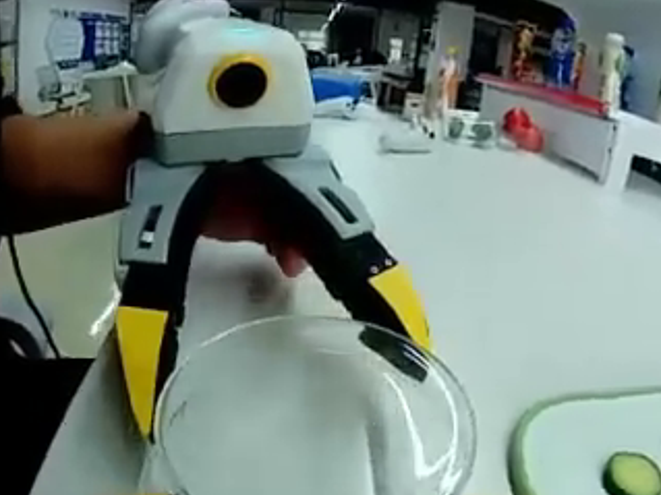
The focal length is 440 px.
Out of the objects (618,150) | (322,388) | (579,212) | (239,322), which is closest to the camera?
(322,388)

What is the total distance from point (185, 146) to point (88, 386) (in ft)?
0.412

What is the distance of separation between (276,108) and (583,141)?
2.932ft

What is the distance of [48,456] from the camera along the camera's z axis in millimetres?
140

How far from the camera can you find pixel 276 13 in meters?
6.144

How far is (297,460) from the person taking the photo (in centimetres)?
14.2

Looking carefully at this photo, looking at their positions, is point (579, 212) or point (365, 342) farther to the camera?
point (579, 212)

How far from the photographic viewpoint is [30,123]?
27.3 centimetres

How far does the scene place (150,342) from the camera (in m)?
0.145

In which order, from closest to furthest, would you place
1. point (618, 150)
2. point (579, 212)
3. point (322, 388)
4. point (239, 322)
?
point (322, 388) → point (239, 322) → point (579, 212) → point (618, 150)

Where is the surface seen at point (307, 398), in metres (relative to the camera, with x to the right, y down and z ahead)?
(-0.009, 0.058, 0.162)

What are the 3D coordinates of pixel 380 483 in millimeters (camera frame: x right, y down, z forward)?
(17, 79, 132)

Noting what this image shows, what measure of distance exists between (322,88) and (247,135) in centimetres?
108.1

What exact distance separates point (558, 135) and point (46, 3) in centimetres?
659.3

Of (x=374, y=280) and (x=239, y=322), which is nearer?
(x=374, y=280)

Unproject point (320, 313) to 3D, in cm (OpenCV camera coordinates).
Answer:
(-0.6, 4.0, 26.2)

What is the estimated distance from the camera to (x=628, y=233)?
0.501 m

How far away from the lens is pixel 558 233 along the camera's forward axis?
0.450 metres

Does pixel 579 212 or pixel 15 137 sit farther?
pixel 579 212

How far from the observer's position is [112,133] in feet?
0.906

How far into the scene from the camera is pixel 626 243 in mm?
458

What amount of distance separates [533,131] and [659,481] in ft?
3.047

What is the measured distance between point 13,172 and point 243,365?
0.825 ft
